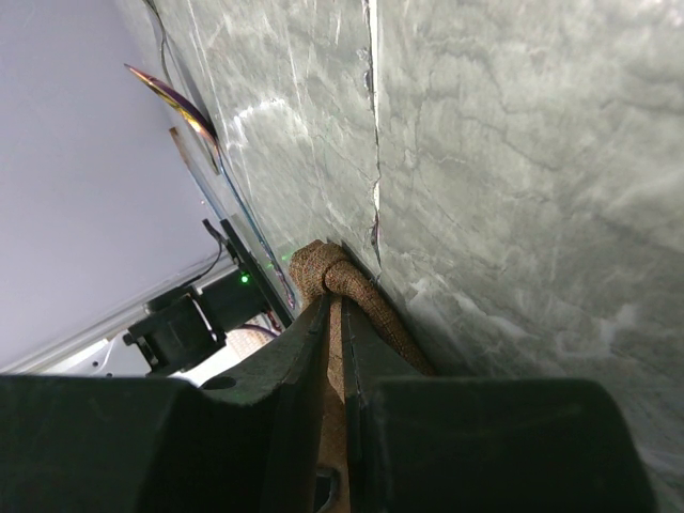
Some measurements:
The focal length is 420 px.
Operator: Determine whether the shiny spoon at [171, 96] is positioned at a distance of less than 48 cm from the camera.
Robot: Yep
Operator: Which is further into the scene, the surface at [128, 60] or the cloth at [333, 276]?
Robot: surface at [128, 60]
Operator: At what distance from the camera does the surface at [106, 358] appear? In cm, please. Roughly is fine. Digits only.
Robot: 43
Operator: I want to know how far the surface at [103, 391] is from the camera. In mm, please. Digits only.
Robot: 33
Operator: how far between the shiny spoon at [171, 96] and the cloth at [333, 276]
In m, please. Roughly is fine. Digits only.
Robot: 0.18
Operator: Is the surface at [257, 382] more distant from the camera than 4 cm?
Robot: Yep
